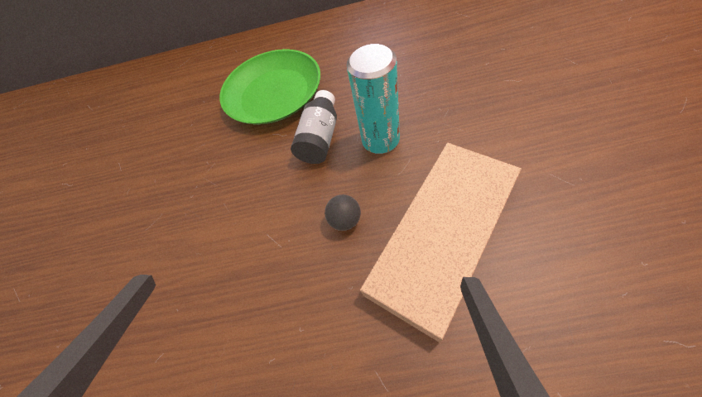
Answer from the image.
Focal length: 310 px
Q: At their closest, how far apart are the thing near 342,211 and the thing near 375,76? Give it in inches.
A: 3.2
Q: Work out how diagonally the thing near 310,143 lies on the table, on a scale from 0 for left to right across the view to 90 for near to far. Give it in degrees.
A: 79
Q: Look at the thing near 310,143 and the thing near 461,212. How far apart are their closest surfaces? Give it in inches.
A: 5.3
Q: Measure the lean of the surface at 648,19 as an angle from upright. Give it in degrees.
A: 90
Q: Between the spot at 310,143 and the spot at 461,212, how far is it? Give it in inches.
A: 7.9
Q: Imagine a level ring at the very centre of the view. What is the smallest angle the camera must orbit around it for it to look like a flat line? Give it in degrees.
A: 59
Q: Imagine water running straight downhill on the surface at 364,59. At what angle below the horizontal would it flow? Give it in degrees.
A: 0
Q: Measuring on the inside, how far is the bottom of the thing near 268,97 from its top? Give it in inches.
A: 0.8
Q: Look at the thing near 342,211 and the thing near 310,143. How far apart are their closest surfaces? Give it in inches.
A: 2.7
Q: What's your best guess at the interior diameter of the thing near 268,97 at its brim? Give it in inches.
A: 6.4
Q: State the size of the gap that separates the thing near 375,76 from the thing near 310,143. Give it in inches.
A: 1.5
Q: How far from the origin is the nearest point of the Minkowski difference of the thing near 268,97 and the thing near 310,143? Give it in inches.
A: 0.4
